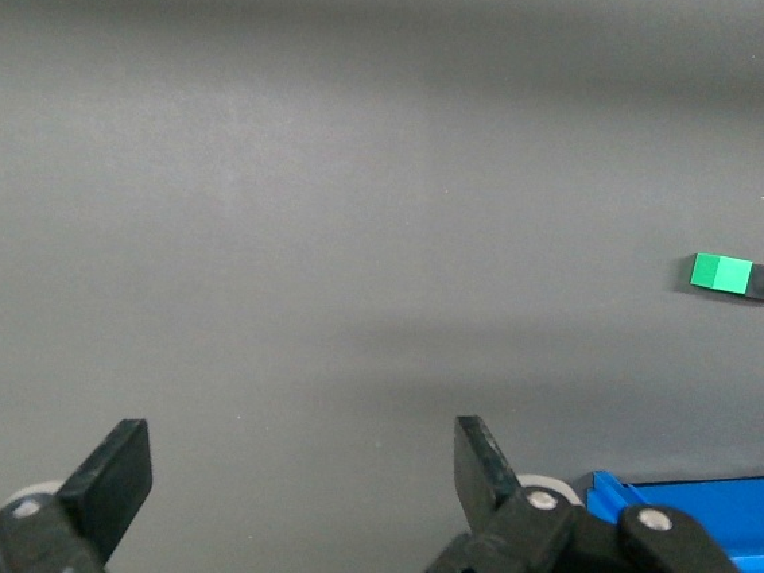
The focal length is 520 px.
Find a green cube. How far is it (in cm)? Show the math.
Position in the image: (717, 273)
Edge pixels: (718, 290), (724, 257)
Apparent size = sqrt((724 - 718)^2 + (290 - 257)^2) = 34 px
Physical size ≈ 3.6 cm
Depth = focal length * physical size / apparent size = 520 * 3.6 / 34 = 55.1 cm
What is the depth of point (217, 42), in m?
0.557
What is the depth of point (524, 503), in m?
0.105
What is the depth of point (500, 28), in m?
0.557
